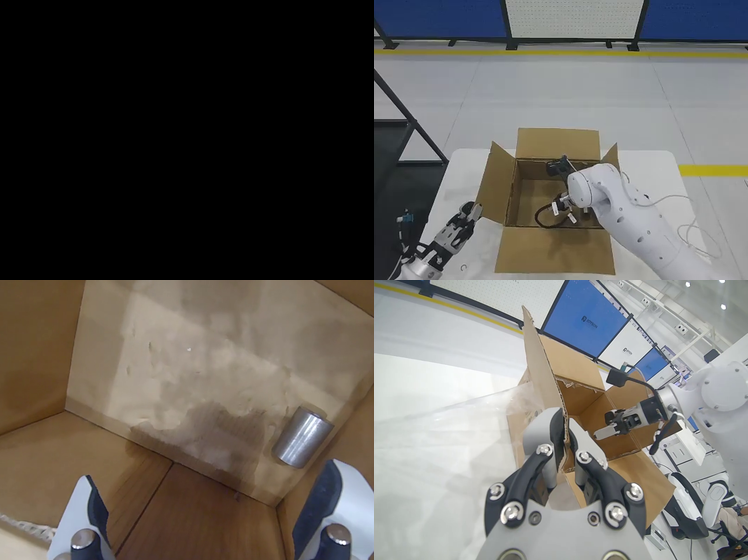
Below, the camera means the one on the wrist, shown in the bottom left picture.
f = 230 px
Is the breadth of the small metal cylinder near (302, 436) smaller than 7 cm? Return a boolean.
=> true
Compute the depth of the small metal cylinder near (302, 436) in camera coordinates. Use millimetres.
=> 223 mm
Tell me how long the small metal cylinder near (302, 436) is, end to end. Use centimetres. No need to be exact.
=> 6 cm
